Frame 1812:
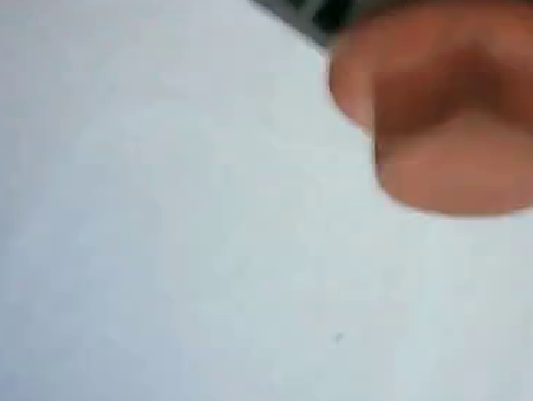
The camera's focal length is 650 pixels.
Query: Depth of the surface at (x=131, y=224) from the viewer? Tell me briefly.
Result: That's 0.206m.
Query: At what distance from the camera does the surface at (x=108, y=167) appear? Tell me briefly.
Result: The surface at (x=108, y=167) sits about 0.202m away.
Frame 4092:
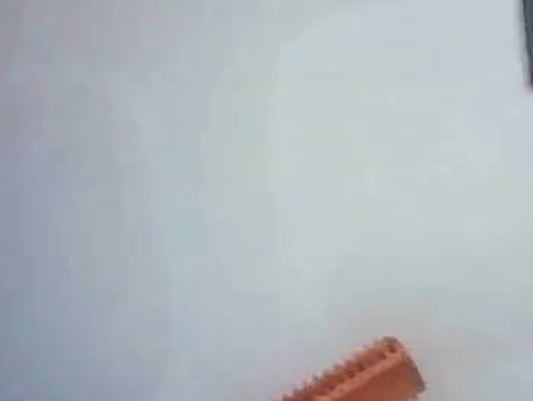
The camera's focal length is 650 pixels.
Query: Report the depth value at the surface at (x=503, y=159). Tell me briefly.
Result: The camera is 0.198m from the surface at (x=503, y=159).
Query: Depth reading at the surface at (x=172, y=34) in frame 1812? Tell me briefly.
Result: Roughly 0.189m from the viewpoint.
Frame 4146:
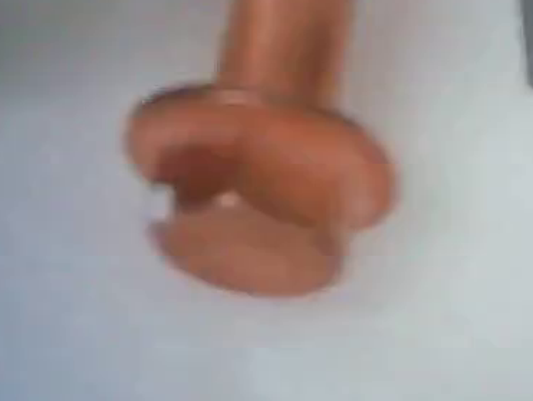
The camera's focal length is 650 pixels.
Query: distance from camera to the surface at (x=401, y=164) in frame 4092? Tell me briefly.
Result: Roughly 0.202m from the viewpoint.
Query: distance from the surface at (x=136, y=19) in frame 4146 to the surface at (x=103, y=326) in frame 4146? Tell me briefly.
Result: Somewhere around 0.079m.
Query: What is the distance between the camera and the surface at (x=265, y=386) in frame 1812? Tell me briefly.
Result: I'd say 0.213m.
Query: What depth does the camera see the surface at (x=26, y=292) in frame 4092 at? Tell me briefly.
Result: Roughly 0.225m.
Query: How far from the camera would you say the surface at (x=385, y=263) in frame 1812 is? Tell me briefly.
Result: Maybe 0.198m.
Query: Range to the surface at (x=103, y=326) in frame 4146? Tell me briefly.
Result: The camera is 0.173m from the surface at (x=103, y=326) in frame 4146.
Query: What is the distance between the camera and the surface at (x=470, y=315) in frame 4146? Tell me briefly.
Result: Close to 0.146m.
